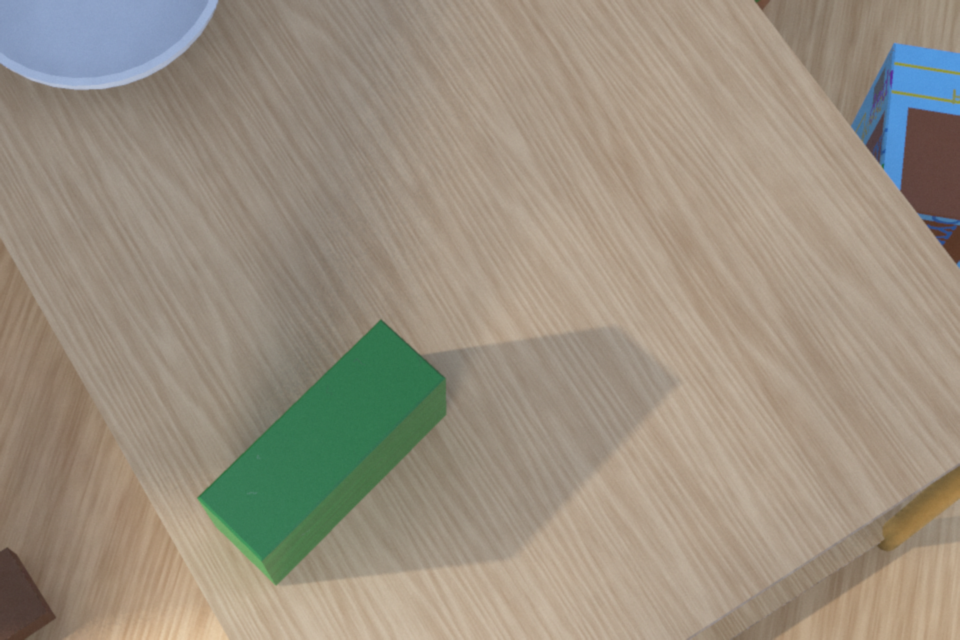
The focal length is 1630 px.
The straight-line distance between the surface at column 72, row 181 and the block @ column 327, row 452 is 151 mm.
The straight-line distance between the surface at column 565, row 206 and the surface at column 895, row 613 is 305 mm.
The straight-line distance between the surface at column 1, row 248 and the surface at column 566, row 370 is 378 mm.
The straight-line distance between the surface at column 20, row 581 and the surface at column 382, row 467 is 288 mm.
From the look of it, the block @ column 327, row 452 is 497 mm from the camera.
Relative to the camera, the surface at column 1, row 248 sits at a depth of 813 mm.
The estimated depth of the surface at column 20, row 581 from the camera is 741 mm.
